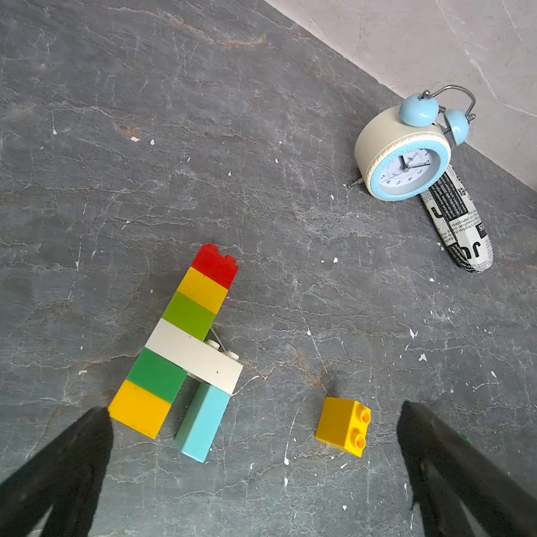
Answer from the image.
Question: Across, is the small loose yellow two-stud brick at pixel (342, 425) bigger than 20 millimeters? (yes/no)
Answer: Yes

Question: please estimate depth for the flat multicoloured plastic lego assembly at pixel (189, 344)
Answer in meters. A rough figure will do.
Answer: 0.20 meters

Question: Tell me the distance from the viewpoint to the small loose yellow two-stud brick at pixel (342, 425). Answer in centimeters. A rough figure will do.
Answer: 22 centimeters

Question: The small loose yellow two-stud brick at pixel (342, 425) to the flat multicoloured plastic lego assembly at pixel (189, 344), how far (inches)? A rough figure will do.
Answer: 5 inches

